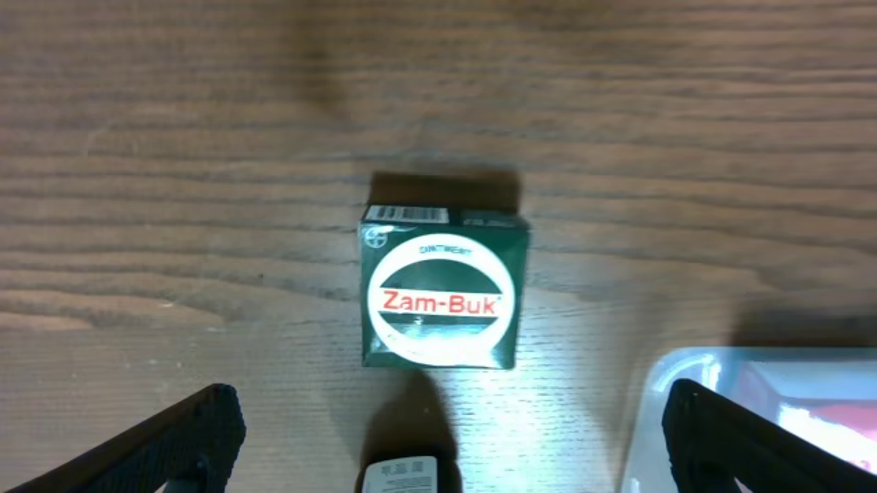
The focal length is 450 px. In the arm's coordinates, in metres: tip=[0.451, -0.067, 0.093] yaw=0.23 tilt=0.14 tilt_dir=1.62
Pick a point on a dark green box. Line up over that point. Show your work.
Dark green box: at (443, 254)
Going straight down, the gripper lands at: (435, 276)
Error right in the image ≈ 0.002 m
Error up in the image ≈ 0.009 m
Image right, in the arm's axes = (cos(yaw), sin(yaw)) = (cos(0.23), sin(0.23)) = (0.974, 0.228)
Image up, in the arm's axes = (-sin(yaw), cos(yaw)) = (-0.228, 0.974)
Move = error right × image right + error up × image up = 0.002 × (0.974, 0.228) + 0.009 × (-0.228, 0.974) = (0.000, 0.009) m
New position = tip + move = (0.451, -0.067) + (0.000, 0.009) = (0.451, -0.058) m
Length of the move = √(0.000² + 0.009²) = 0.009 m
Lined up before moving (within 0.02 m)? 0.009 < 0.02, so yes
